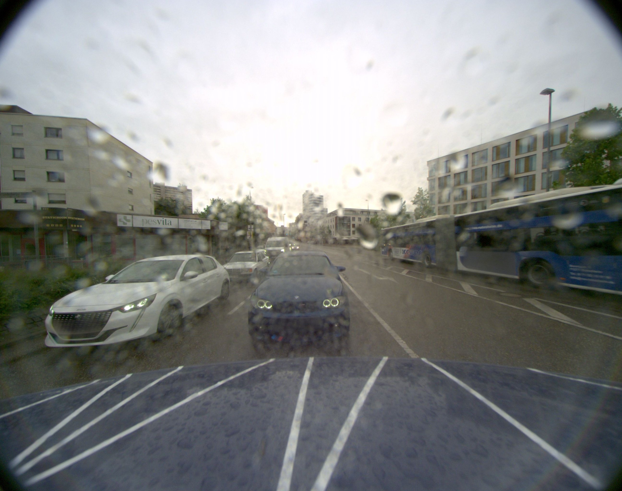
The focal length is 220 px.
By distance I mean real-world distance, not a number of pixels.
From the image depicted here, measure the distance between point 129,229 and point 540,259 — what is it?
71.2ft

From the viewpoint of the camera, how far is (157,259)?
702 inches

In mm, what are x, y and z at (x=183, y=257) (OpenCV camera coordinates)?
(-11468, 859, 19448)

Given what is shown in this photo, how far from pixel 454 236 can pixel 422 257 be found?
3.33 m

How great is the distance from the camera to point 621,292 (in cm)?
505

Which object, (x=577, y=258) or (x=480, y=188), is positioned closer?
(x=577, y=258)

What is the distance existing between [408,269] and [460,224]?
4.45 metres

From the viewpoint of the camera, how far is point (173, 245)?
18744 millimetres

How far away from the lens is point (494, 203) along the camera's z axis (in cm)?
4095

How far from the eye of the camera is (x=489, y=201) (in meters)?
41.4

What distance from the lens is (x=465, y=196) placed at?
45.0m

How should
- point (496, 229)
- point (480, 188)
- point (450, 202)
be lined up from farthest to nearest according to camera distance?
1. point (450, 202)
2. point (480, 188)
3. point (496, 229)

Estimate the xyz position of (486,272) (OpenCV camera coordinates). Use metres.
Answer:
(6.91, 0.99, 8.64)

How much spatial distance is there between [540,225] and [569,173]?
8.89m

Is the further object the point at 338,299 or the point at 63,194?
the point at 63,194

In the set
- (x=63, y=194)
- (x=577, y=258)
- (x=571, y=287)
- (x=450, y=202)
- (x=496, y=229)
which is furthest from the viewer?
(x=450, y=202)

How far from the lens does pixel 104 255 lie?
51.5ft

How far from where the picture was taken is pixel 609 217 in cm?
514

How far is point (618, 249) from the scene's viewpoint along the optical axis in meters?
6.11

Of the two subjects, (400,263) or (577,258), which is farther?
(400,263)

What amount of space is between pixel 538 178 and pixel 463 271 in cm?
4174

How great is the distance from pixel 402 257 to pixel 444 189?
41.3 metres

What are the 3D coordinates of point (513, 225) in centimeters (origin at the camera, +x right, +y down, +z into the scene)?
(681, -76, 739)
